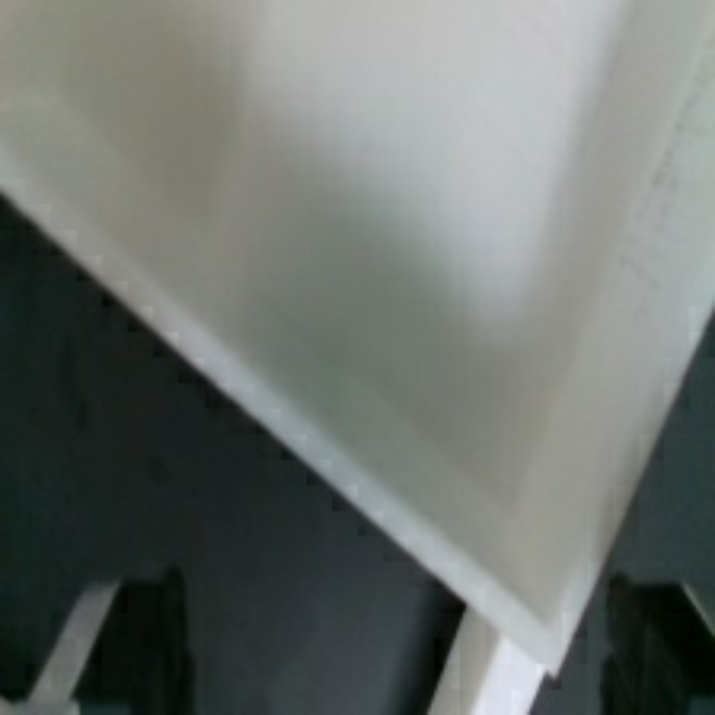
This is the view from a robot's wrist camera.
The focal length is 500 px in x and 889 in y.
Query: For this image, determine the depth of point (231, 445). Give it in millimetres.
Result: 214 millimetres
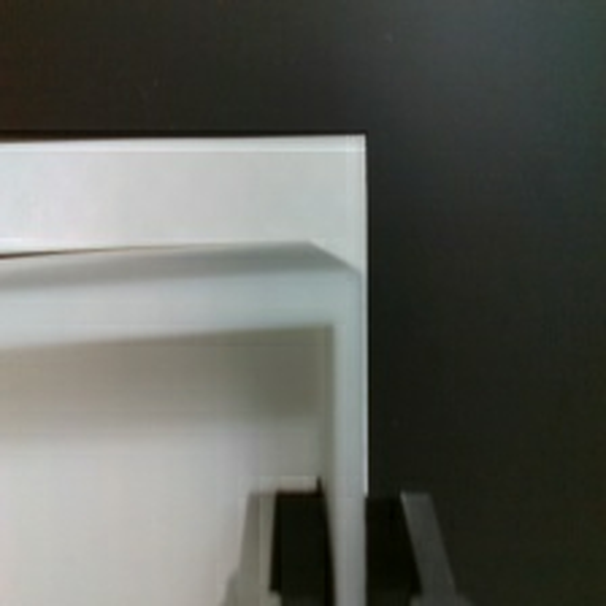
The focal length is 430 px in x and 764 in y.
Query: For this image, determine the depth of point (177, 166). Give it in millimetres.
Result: 145 millimetres
